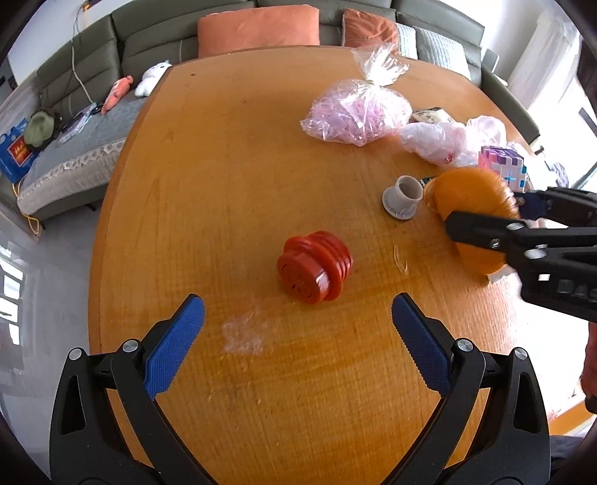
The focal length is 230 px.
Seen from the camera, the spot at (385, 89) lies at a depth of 19.7 cm.
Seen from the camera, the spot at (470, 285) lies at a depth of 15.6 cm.
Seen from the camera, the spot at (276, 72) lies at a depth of 28.0 cm.
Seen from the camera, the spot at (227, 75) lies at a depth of 27.6 cm.
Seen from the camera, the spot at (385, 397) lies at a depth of 12.0 cm.
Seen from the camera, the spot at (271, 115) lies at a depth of 22.8 cm.
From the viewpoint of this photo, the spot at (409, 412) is 11.4 cm away.
